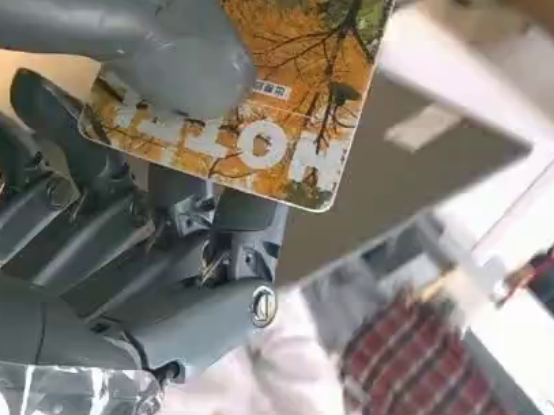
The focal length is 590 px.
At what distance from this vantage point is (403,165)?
1.394ft

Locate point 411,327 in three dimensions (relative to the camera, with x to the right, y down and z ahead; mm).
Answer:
(530, 474, 2417)

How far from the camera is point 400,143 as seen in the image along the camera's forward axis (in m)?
0.444

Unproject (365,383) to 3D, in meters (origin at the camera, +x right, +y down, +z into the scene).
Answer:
(0.322, 0.647, 2.243)

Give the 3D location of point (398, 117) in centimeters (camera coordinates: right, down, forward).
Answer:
(9.5, -7.2, 47.2)

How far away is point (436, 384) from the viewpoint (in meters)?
2.300

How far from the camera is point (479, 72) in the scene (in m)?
0.597

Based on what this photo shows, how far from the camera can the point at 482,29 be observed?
32.14 inches

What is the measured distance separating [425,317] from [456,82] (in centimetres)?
200.2

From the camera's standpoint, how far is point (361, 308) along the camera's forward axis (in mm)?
2427

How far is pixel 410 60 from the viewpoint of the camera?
2.157 ft

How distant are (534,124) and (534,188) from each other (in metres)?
0.066

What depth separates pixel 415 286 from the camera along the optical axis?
113.79 inches

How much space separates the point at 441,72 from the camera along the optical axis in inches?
24.87
